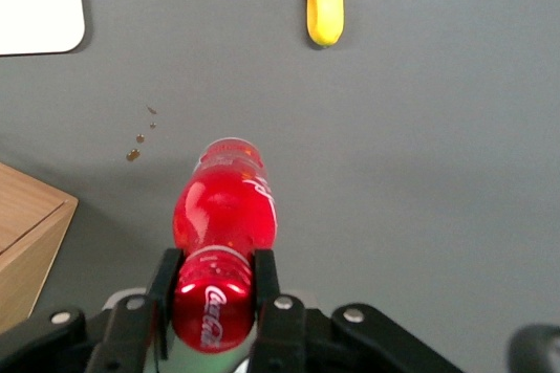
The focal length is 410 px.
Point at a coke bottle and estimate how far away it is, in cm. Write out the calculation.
Position in the image: (221, 215)
Opposite edges: (176, 245), (271, 246)
Size in pixels = sqrt((271 - 176)^2 + (246 - 245)^2) = 95 px
Actual size ≈ 4.2 cm
Distance from the camera = focal length * actual size / size in pixels = 410 * 4.2 / 95 = 18.1 cm
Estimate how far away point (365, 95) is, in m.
0.562
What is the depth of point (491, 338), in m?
0.652
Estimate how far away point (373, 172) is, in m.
0.588
